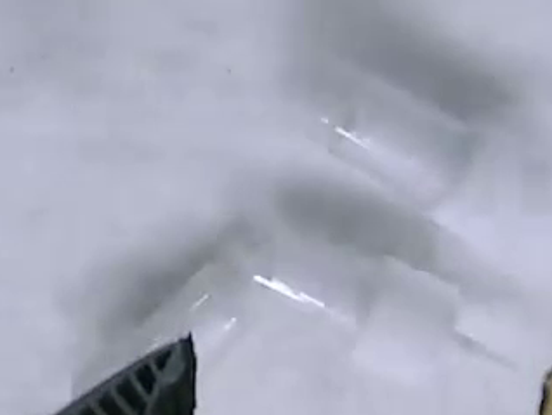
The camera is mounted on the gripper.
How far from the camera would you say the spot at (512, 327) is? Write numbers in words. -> Twenty centimetres
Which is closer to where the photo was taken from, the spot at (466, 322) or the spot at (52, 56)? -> The spot at (52, 56)
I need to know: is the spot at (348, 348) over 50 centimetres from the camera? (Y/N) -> N
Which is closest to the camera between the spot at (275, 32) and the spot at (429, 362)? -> The spot at (275, 32)
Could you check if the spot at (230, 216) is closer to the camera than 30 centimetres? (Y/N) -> Y
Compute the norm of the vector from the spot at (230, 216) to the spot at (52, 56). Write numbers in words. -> Five centimetres
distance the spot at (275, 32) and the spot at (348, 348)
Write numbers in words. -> Eight centimetres
